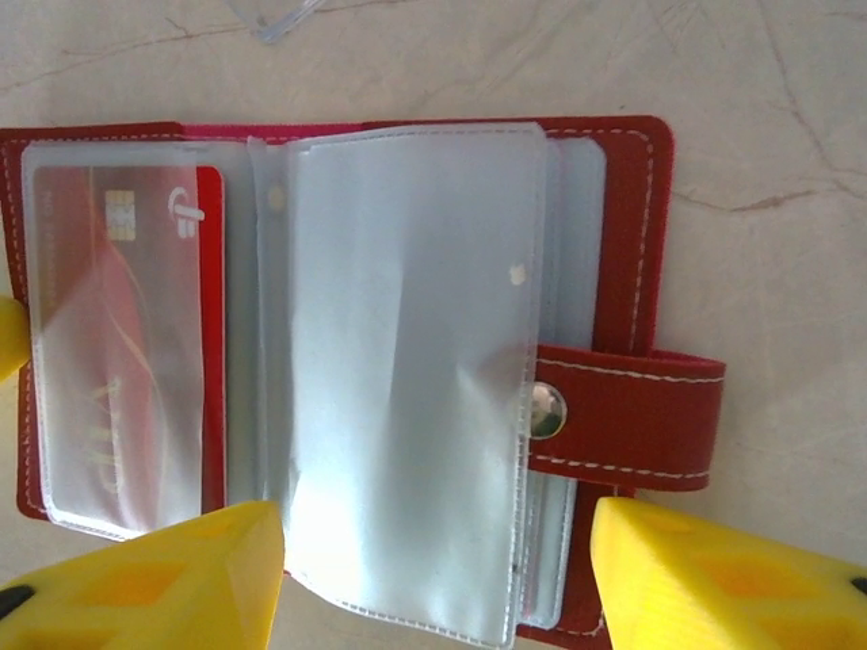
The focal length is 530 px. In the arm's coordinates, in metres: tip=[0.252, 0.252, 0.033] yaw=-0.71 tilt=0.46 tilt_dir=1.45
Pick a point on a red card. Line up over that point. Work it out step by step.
Red card: at (122, 339)
Spot straight below the gripper: (448, 506)
Gap right in the image ≈ -0.078 m
Gap up in the image ≈ 0.031 m
Image right, in the arm's axes = (cos(yaw), sin(yaw)) = (cos(-0.71), sin(-0.71)) = (0.758, -0.652)
Image up, in the arm's axes = (-sin(yaw), cos(yaw)) = (0.652, 0.758)
Move = gap right × image right + gap up × image up = -0.078 × (0.758, -0.652) + 0.031 × (0.652, 0.758) = (-0.039, 0.074) m
Target = tip + move = (0.252, 0.252) + (-0.039, 0.074) = (0.213, 0.326) m
Length of the move = √((-0.039)² + 0.074²) = 0.084 m
Lined up before moving (within 0.02 m)? 0.084 ≥ 0.02, so no
